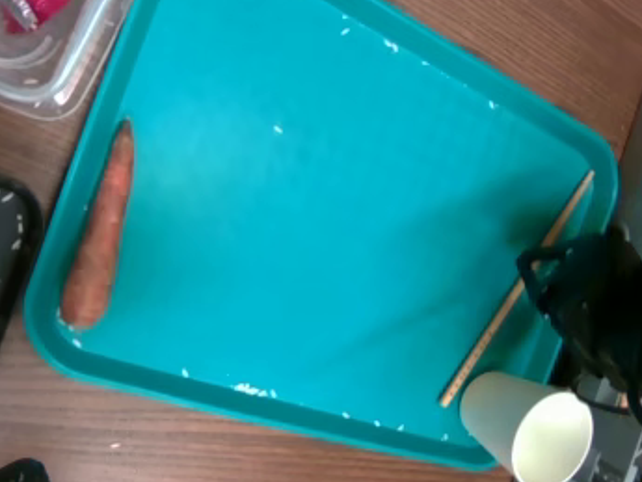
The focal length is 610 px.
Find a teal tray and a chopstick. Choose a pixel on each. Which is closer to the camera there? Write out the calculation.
Teal tray: at (361, 168), depth ≈ 43.9 cm
Chopstick: at (456, 386), depth ≈ 50.3 cm
Compare the depths: 43.9 < 50.3
Closer: teal tray
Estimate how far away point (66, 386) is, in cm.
38.7
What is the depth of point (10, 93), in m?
0.332
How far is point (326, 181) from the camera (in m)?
0.430
